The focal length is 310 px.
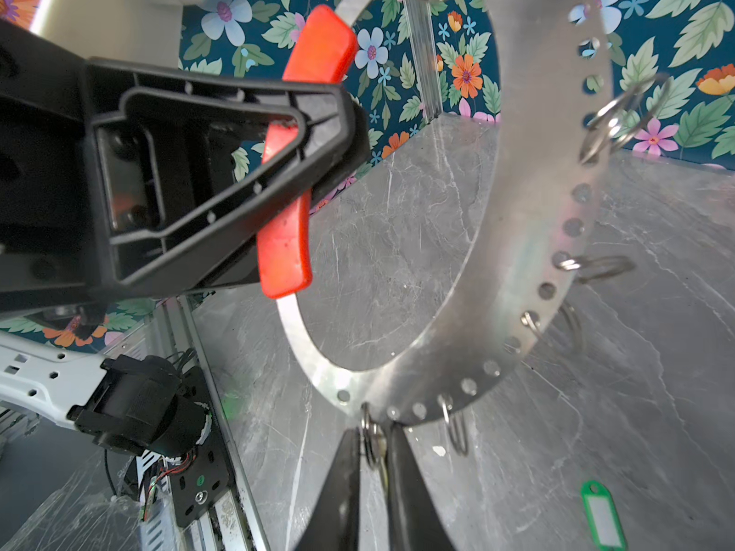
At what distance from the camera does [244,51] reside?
1.774 ft

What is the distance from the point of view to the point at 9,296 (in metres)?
0.083

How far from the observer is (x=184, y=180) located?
4.00 inches

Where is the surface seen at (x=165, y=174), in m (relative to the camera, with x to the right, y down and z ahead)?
(-0.063, -0.030, 0.096)

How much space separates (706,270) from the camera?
346mm

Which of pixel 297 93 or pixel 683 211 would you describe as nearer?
pixel 297 93

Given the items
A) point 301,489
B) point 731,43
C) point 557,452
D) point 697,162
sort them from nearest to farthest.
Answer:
point 301,489 < point 557,452 < point 731,43 < point 697,162

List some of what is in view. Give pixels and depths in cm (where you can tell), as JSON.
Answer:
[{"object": "green tag", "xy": [604, 519], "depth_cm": 25.8}, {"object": "keyring", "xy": [530, 214]}]

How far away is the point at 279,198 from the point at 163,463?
0.466 meters

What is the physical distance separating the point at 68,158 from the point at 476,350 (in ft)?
0.419

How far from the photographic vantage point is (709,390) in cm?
28.4

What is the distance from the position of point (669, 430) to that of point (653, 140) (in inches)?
16.97

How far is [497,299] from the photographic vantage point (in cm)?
8.0

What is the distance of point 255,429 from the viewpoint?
41.2 centimetres

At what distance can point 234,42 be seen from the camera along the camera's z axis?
528 mm

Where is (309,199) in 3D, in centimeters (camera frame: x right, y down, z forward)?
(-1.7, -2.2, 9.5)

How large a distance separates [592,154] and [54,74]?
0.141m

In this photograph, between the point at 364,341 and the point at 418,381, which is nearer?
the point at 418,381
